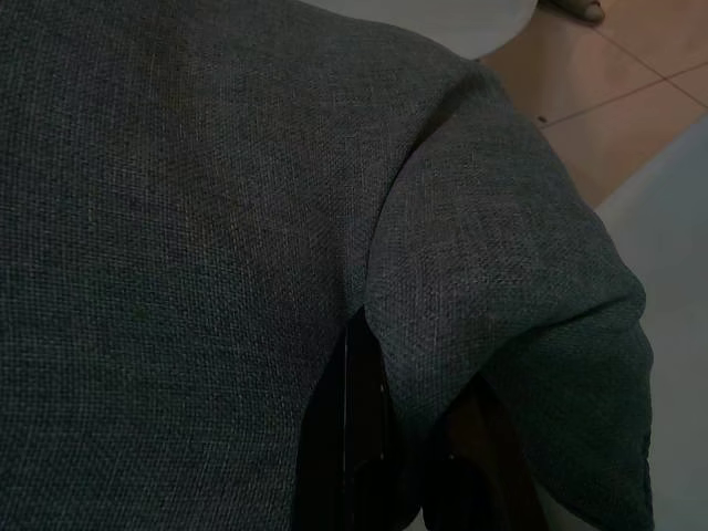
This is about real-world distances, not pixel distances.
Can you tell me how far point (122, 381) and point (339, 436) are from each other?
0.132ft

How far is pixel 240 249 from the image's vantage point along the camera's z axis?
9.5 cm

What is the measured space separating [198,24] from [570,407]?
14.0 cm

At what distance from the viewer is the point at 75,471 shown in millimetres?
72

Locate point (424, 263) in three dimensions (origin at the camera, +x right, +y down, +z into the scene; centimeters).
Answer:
(1.2, 0.1, 8.0)

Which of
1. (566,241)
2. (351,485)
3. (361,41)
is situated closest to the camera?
(351,485)

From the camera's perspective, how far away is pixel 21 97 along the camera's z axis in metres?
0.088

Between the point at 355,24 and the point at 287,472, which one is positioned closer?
the point at 287,472

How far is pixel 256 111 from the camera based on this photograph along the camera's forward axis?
119 millimetres

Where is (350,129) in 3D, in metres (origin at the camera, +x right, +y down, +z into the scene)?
(-0.001, -0.035, 0.122)

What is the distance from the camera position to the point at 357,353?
0.250 ft

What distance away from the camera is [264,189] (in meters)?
0.108

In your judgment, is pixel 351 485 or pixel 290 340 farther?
pixel 290 340

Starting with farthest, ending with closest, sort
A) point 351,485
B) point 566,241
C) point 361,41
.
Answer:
point 361,41, point 566,241, point 351,485

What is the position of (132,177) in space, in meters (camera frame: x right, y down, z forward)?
(-0.045, -0.017, 0.092)

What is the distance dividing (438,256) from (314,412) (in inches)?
1.33

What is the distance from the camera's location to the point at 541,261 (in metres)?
0.081

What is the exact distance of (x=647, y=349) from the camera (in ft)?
0.346

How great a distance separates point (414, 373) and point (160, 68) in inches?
3.75

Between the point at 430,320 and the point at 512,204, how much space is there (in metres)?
0.037

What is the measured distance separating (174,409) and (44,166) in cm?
5.2

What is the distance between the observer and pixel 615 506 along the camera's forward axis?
0.107 m

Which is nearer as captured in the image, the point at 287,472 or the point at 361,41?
the point at 287,472
